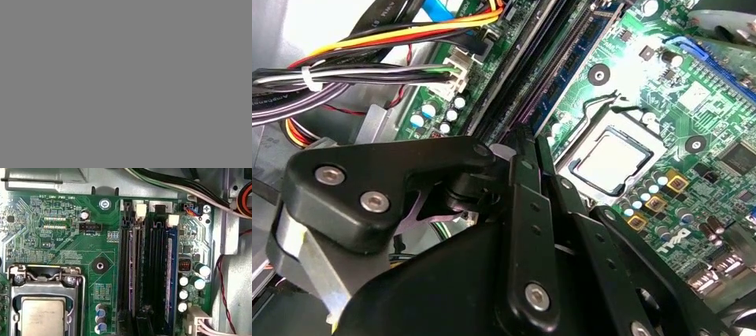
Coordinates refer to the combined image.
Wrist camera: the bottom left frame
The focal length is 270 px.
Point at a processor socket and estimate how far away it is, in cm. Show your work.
Pixel: (43, 318)
Edges: (19, 320), (65, 320)
Span in the image = 65 - 19 = 46 px
Real span ~ 3.1 cm
Depth = focal length * real span / span in the image = 270 * 3.1 / 46 = 18.2 cm
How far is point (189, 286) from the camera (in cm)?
18.7
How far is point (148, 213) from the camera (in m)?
0.18
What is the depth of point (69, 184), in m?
0.19
